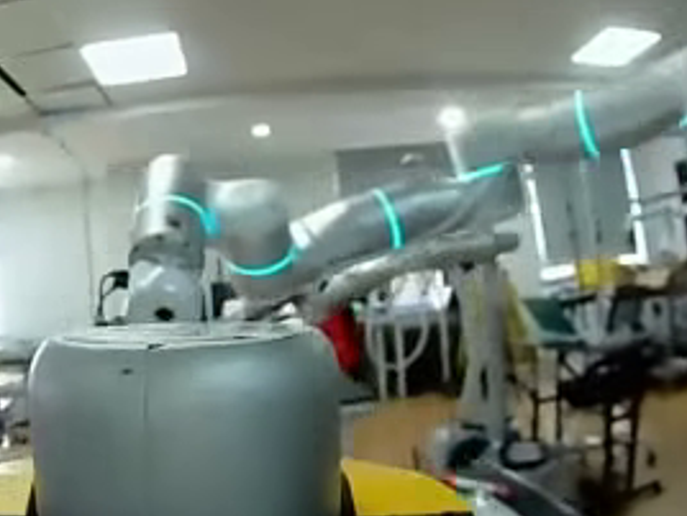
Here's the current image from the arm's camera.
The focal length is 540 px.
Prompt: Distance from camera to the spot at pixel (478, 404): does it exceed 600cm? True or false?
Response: False.

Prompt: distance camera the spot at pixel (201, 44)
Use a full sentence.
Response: The range from the camera to the spot at pixel (201, 44) is 312cm.

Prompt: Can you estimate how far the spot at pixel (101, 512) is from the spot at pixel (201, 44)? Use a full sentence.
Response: Measured in 3D, the distance from the spot at pixel (201, 44) to the spot at pixel (101, 512) is 345cm.

